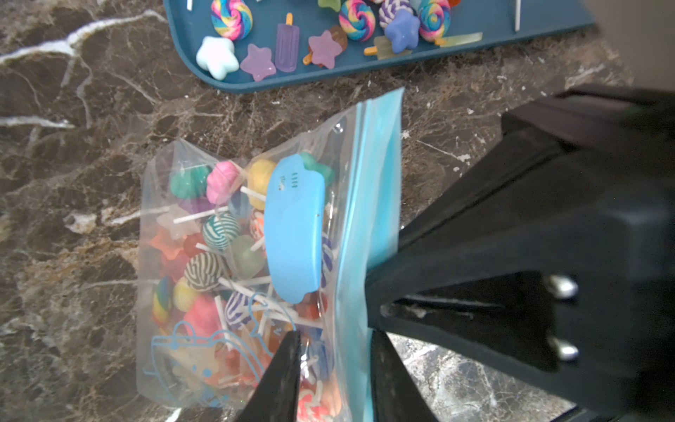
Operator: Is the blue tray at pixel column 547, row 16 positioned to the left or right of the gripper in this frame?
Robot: Right.
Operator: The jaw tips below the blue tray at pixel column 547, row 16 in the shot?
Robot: Yes.
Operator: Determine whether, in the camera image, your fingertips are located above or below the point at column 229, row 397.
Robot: Above.
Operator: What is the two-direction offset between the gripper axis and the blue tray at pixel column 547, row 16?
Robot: Right: 16.9 cm / up: 13.2 cm.
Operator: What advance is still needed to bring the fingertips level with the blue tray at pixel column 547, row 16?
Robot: 16.9 cm.
